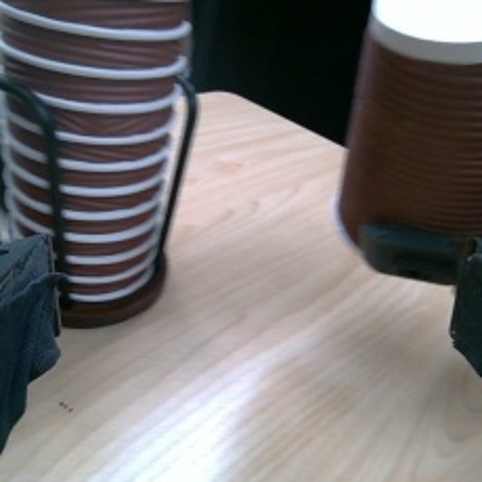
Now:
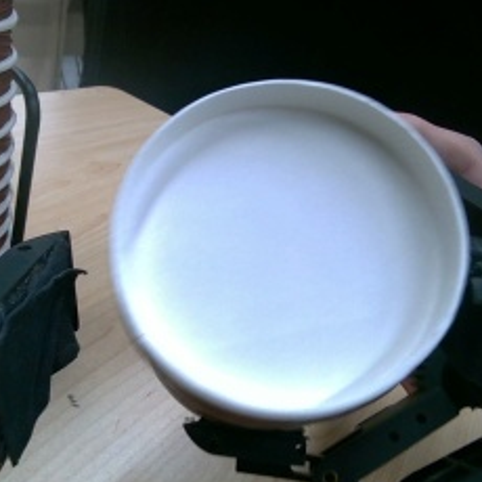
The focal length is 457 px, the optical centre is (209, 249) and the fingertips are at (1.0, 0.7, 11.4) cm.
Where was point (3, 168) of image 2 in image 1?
[162, 161]
